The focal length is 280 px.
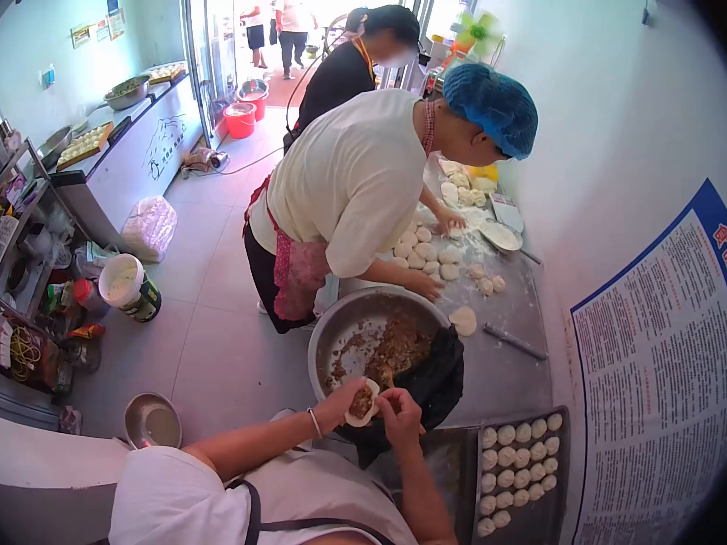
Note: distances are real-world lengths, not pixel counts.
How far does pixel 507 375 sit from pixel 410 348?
384mm

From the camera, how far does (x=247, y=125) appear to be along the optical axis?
7.012ft

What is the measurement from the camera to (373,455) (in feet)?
1.779

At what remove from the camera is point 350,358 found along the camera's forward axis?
0.745 meters

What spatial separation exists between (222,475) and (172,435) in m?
1.107

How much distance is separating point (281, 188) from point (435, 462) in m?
0.971

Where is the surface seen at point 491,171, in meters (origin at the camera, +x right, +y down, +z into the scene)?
(0.623, -0.479, 1.191)

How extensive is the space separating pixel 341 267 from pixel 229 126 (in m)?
2.236

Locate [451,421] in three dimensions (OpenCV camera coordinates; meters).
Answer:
(0.272, 0.448, 0.736)

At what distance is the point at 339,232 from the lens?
588 mm

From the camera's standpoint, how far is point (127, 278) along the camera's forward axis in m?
1.079

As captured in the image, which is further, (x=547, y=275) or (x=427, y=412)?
(x=547, y=275)

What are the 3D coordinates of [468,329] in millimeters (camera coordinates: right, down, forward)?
(344, 186, 863)

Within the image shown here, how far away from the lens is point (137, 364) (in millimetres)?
1161

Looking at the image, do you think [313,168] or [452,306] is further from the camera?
[452,306]

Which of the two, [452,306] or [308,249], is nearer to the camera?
[308,249]

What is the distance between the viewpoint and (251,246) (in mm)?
794

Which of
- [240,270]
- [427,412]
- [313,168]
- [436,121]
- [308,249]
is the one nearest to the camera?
[436,121]

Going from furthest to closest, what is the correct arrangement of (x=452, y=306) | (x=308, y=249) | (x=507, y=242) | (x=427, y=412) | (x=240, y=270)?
(x=240, y=270)
(x=507, y=242)
(x=452, y=306)
(x=308, y=249)
(x=427, y=412)

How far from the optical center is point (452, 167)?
4.098 feet

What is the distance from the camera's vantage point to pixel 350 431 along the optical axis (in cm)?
53.9

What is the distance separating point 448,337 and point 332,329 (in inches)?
11.93

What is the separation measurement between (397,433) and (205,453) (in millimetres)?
311
